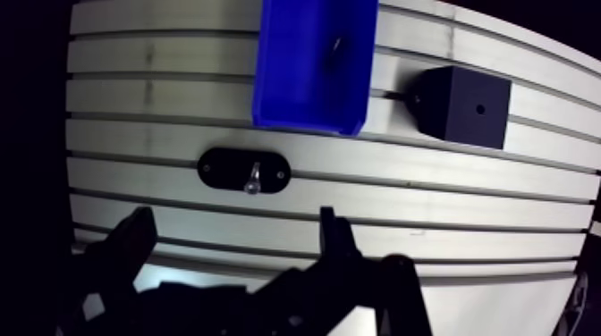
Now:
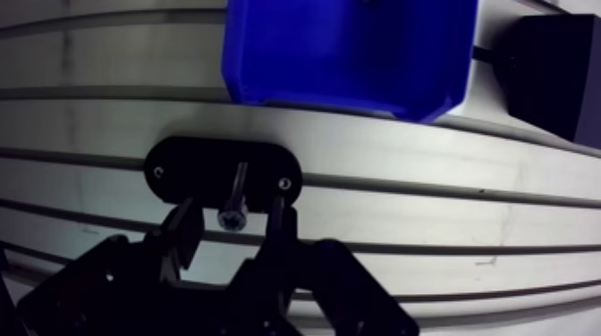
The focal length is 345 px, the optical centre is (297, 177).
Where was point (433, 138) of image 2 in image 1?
[369, 148]
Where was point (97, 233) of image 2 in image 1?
[158, 211]
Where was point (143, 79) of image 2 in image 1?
[199, 113]
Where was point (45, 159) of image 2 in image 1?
[125, 160]
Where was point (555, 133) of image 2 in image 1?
[438, 138]
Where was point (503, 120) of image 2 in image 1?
[417, 136]
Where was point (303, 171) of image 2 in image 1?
[291, 168]
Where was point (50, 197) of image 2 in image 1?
[125, 186]
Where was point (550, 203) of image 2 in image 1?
[465, 192]
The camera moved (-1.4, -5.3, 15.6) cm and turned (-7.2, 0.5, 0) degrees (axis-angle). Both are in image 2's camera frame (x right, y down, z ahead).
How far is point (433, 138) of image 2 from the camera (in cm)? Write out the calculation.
Match in image 1: (369, 148)
Lens distortion: too large to triangulate
Depth ≈ 21.6 cm
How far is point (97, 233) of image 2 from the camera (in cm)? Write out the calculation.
Match in image 1: (158, 211)
Lens distortion: too large to triangulate
Depth ≈ 24.0 cm
